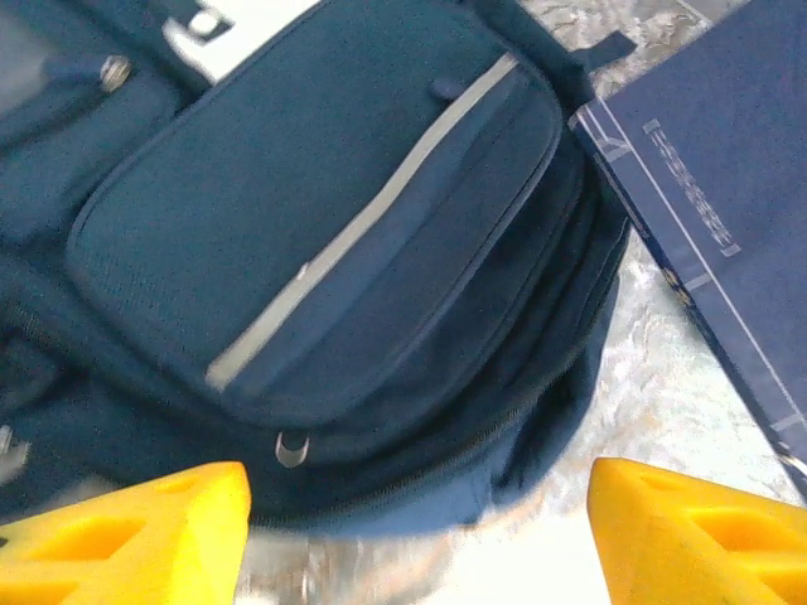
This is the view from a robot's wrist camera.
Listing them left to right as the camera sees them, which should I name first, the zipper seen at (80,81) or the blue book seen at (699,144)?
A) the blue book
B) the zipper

B

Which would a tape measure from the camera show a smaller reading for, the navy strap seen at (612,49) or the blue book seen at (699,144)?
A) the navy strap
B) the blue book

B

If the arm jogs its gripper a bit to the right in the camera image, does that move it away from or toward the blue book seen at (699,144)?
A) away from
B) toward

B

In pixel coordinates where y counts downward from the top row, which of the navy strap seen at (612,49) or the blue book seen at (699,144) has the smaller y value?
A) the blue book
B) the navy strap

B

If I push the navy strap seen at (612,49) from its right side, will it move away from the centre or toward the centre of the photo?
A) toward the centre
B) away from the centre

A

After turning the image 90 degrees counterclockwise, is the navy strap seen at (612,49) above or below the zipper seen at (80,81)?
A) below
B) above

B

